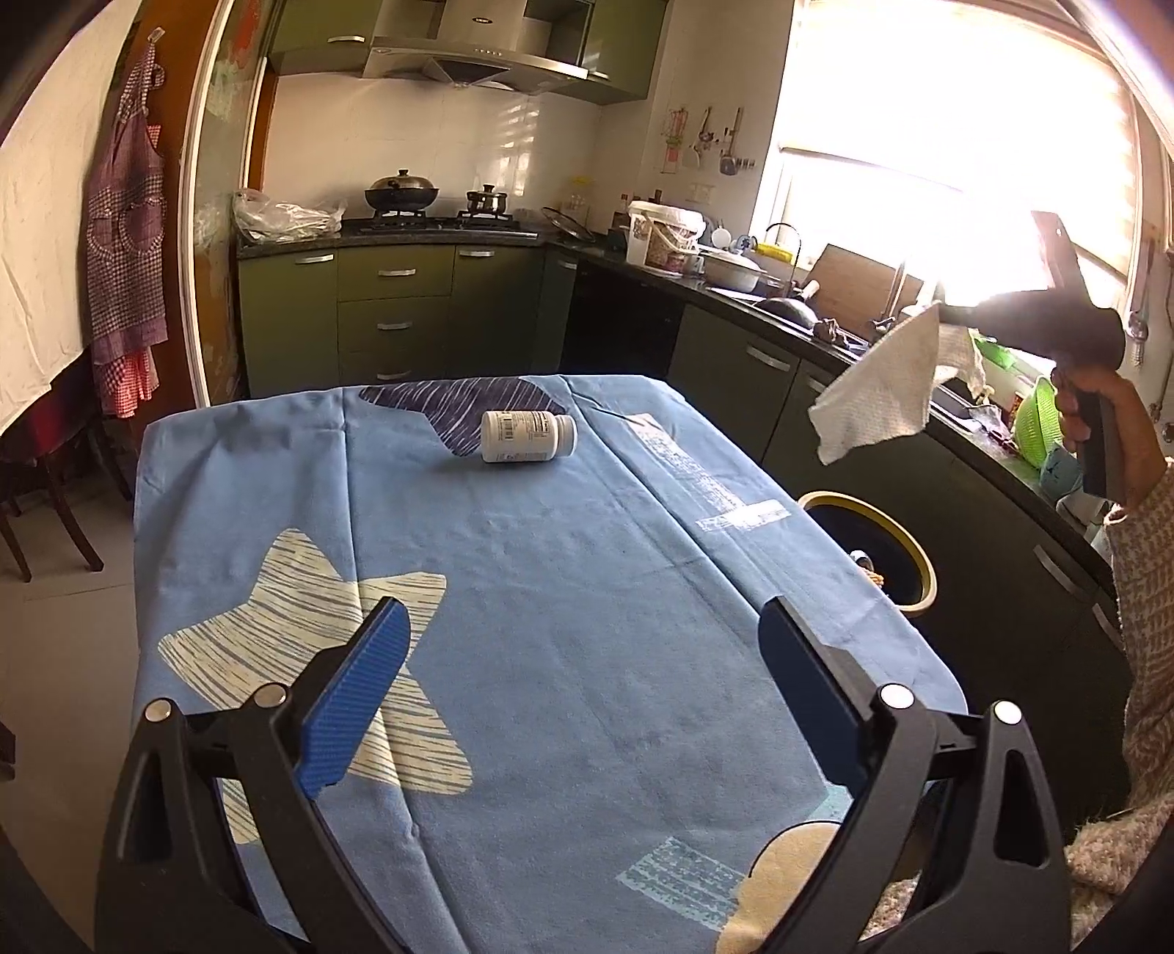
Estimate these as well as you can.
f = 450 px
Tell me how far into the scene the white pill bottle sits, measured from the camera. 40.1 centimeters.
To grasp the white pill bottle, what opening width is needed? 4.7 centimeters.
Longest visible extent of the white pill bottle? 9.1 centimeters.
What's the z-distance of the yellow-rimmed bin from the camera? 57.1 centimeters.
